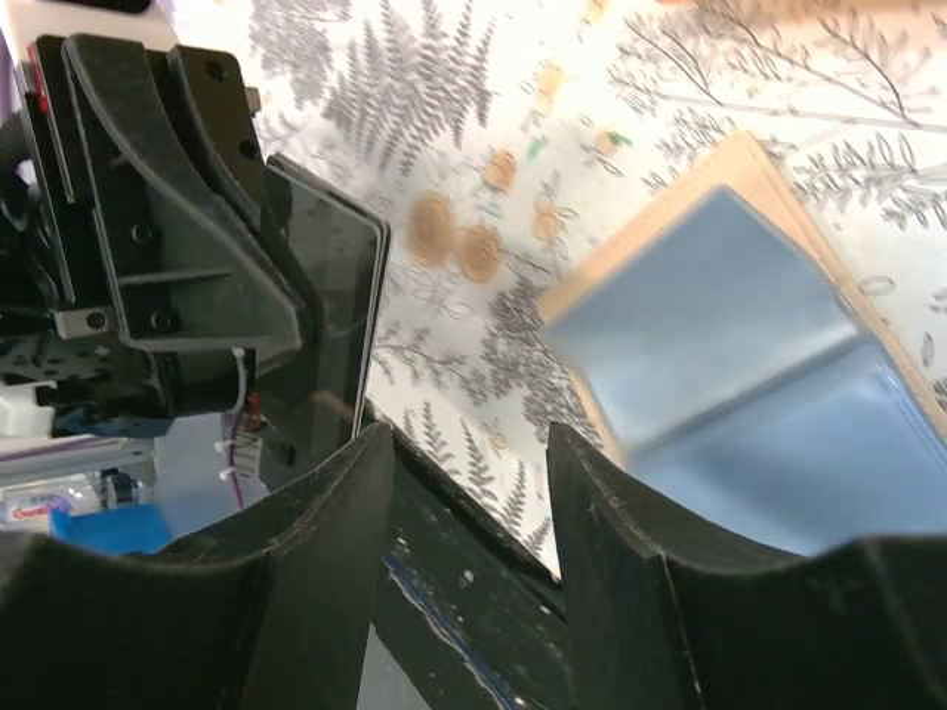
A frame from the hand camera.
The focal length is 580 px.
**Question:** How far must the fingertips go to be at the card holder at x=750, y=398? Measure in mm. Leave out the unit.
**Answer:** 95

